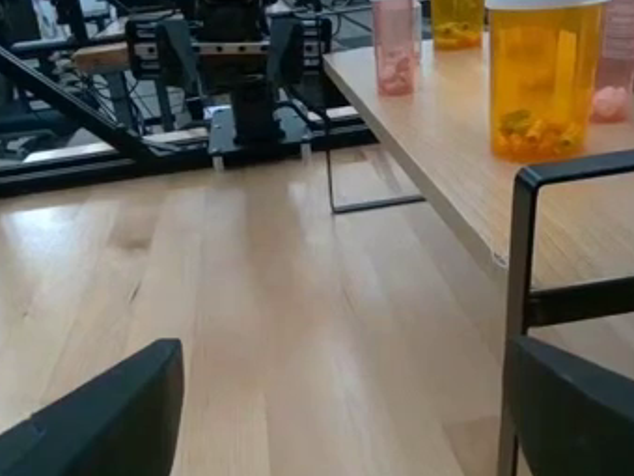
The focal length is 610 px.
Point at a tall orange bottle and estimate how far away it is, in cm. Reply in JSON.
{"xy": [547, 62], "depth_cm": 22.3}
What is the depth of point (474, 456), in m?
0.300
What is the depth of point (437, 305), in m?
0.419
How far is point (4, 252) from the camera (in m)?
0.588
